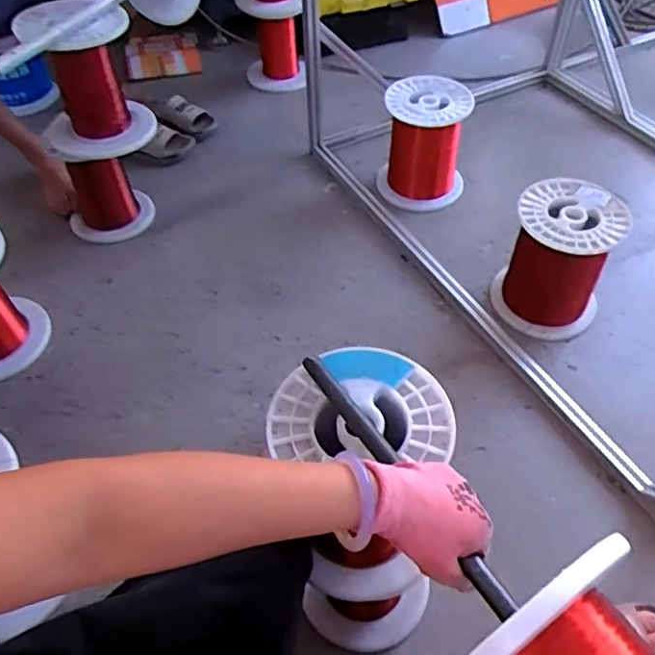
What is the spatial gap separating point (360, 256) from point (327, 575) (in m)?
0.77

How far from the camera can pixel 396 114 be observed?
1243 mm

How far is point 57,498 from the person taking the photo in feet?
1.08

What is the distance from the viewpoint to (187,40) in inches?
77.62

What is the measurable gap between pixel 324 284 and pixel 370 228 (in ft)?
0.69

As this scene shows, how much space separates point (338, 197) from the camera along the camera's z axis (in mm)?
1458

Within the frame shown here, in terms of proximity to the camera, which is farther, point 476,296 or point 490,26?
point 490,26

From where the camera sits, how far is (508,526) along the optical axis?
3.103 ft

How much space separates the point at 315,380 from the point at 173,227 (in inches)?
38.58

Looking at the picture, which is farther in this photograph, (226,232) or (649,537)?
(226,232)

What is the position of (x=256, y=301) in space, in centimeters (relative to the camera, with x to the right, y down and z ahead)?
(-14.7, -5.4, 122.8)

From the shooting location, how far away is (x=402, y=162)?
138.6 centimetres

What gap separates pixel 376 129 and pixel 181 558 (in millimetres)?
1345

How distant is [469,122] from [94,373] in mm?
1101

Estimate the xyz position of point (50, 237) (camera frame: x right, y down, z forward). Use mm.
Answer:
(-648, -212, 1396)

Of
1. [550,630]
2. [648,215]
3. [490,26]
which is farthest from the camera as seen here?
[490,26]

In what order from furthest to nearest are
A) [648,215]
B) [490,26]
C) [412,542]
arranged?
[490,26] → [648,215] → [412,542]

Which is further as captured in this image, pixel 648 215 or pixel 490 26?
pixel 490 26

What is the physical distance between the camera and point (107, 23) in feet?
3.63

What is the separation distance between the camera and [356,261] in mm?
1281

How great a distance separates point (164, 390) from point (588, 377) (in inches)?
31.36

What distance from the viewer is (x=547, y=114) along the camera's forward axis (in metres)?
1.63

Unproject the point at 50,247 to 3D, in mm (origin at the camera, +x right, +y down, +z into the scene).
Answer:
(-639, -185, 1377)
